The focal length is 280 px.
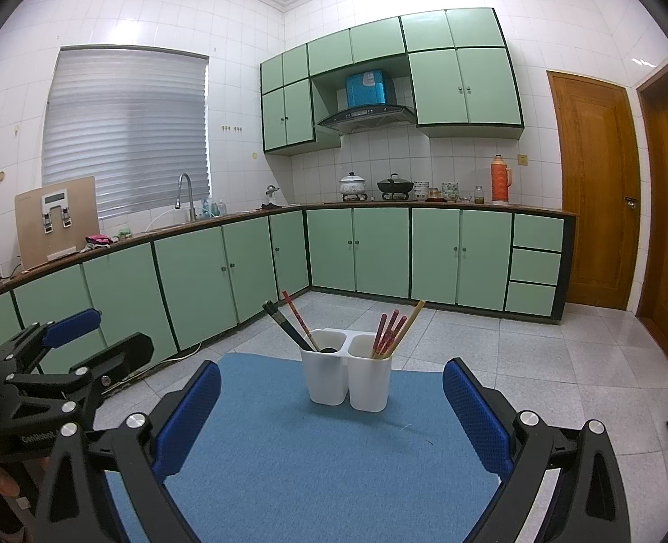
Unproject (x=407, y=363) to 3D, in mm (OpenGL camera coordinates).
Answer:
(393, -489, -1380)

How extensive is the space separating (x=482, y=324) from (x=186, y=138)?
267.2cm

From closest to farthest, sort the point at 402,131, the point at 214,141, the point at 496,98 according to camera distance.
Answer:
1. the point at 496,98
2. the point at 214,141
3. the point at 402,131

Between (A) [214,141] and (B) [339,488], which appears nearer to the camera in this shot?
(B) [339,488]

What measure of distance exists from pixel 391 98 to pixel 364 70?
14.23 inches

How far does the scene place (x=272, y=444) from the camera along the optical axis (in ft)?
1.220

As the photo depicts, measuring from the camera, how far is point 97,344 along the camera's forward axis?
1.009 metres

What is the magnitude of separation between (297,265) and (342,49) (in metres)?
2.012

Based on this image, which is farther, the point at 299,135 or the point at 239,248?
the point at 299,135

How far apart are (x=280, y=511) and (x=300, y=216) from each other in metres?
2.279

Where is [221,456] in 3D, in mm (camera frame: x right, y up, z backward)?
(-178, -290, -338)

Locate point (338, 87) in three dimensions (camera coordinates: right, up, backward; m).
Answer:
(0.045, 1.872, -2.365)

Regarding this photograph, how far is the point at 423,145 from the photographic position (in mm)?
2211

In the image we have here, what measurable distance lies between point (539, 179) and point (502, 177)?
63.4 cm

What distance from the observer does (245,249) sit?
1869 millimetres

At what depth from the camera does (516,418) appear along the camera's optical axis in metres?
0.067

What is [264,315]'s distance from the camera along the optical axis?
82.61 inches

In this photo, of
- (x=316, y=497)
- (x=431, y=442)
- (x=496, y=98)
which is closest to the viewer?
(x=316, y=497)

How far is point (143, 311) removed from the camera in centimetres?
125.5

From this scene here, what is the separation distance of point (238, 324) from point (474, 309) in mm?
1711

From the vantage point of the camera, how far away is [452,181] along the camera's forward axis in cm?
216.9

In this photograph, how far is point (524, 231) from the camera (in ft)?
4.906

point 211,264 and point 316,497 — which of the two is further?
point 211,264
